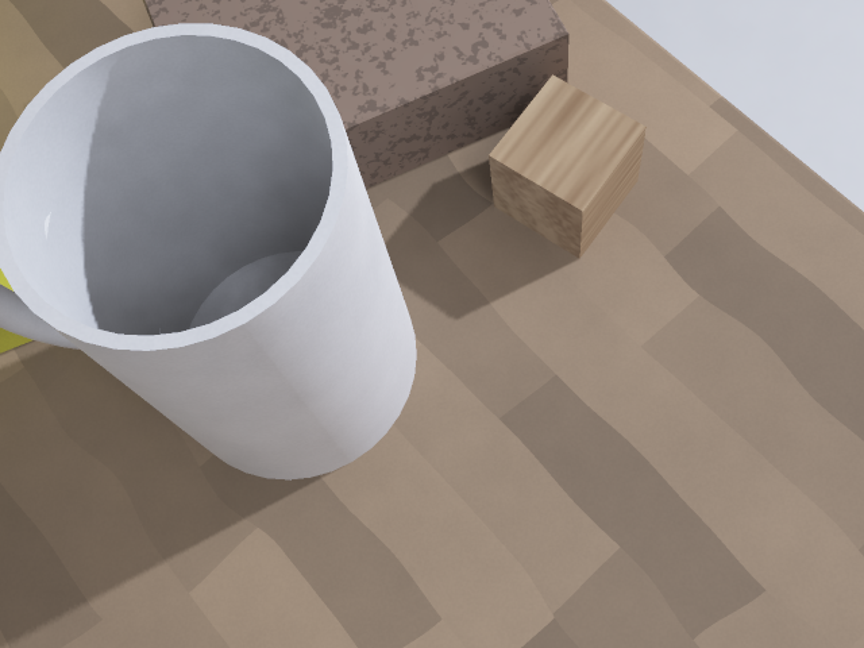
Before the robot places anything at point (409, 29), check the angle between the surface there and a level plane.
Roughly 0 degrees.
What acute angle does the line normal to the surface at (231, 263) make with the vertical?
Roughly 90 degrees.
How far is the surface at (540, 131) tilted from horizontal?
Roughly 0 degrees.
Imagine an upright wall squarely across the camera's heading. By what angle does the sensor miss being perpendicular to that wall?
Roughly 22 degrees.
